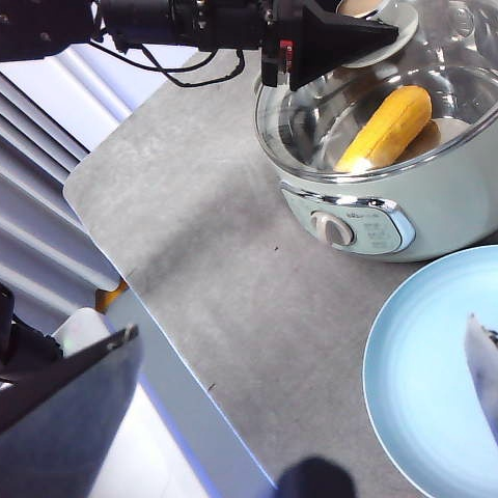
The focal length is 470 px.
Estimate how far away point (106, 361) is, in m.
0.107
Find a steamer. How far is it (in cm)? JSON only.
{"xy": [440, 197], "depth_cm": 34.2}
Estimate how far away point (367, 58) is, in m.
0.397
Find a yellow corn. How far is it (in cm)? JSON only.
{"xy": [387, 127], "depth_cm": 42.2}
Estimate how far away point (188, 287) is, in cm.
54.1
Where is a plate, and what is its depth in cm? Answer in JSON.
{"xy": [435, 353], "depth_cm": 37.6}
